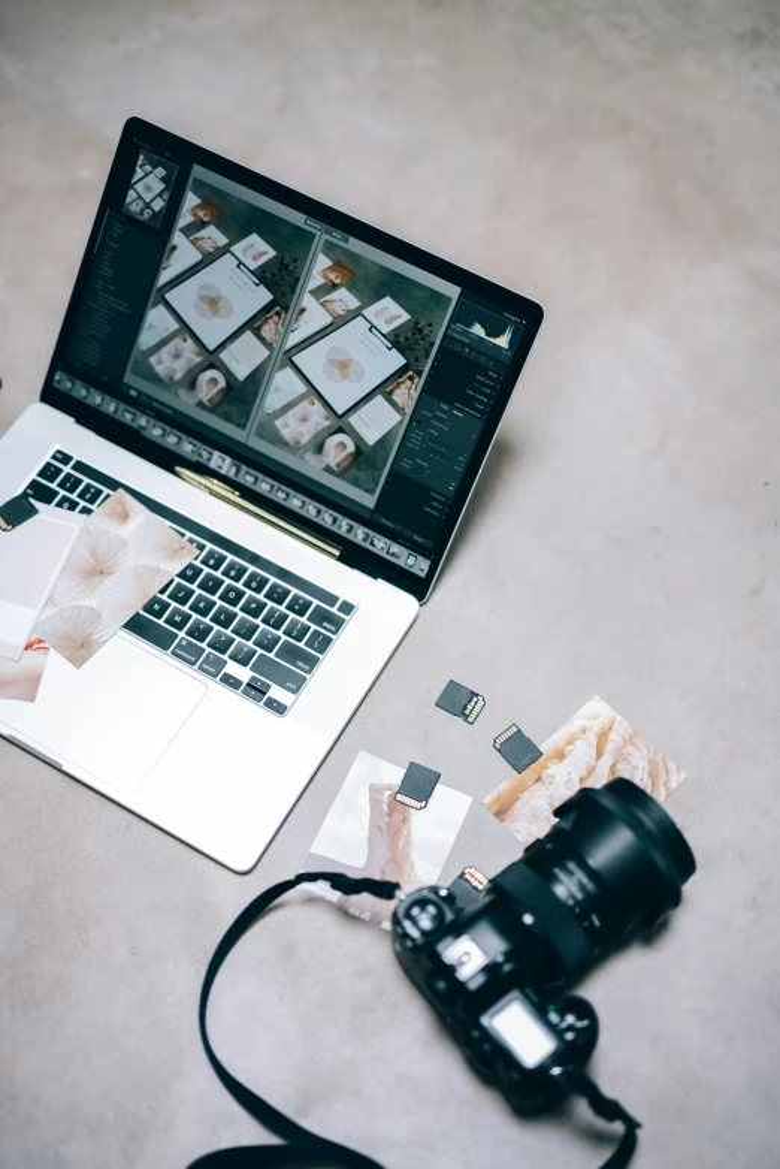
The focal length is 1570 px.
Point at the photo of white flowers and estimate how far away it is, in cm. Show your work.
Pixel: (109, 576)
Edge pixels: (54, 649), (156, 516)
Size in pixels = √((156 − 54)² + (649 − 516)²) = 168 px
True size ≈ 12.4 cm
Depth = focal length × true size / size in pixels = 1570 × 12.4 / 168 = 115.9 cm
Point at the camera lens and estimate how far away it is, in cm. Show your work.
Pixel: (599, 873)
Edge pixels: (540, 976), (661, 807)
Size in pixels = √((661 − 540)² + (976 − 807)²) = 208 px
True size ≈ 14.1 cm
Depth = focal length × true size / size in pixels = 1570 × 14.1 / 208 = 106.4 cm
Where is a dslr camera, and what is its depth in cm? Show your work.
Pixel: (544, 941)
Edge pixels: (466, 1054), (643, 791)
Size in pixels = √((643 − 466)² + (1054 − 791)²) = 317 px
True size ≈ 21.1 cm
Depth = focal length × true size / size in pixels = 1570 × 21.1 / 317 = 104.5 cm
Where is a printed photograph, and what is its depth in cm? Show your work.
Pixel: (580, 769)
Edge pixels: (487, 810), (646, 740)
Size in pixels = √((646 − 487)² + (810 − 740)²) = 174 px
True size ≈ 12.8 cm
Depth = focal length × true size / size in pixels = 1570 × 12.8 / 174 = 115.5 cm
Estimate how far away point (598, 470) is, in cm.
127.1
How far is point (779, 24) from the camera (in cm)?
149.2
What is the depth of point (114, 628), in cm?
114.4
